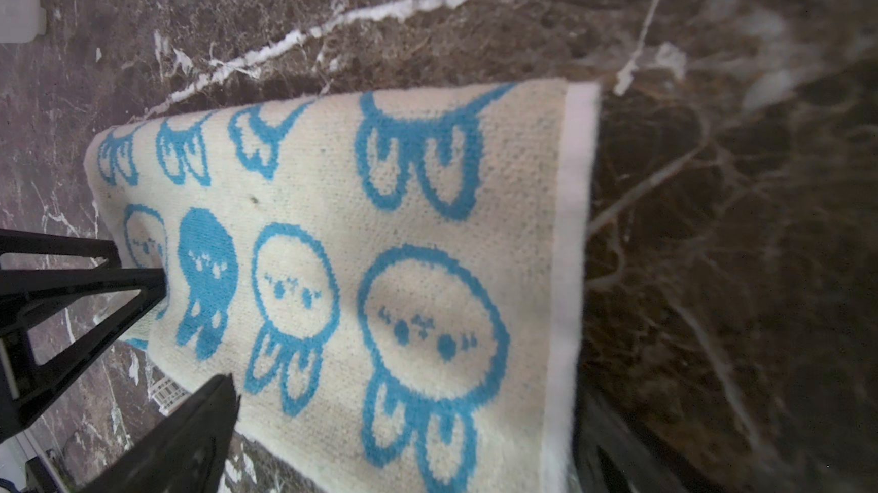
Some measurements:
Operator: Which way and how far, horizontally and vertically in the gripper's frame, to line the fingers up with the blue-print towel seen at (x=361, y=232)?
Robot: 1.1 cm left, 2.7 cm up.
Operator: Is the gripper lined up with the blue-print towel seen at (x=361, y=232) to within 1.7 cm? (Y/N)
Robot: N.
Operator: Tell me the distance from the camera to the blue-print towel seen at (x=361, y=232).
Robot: 11.3 cm.
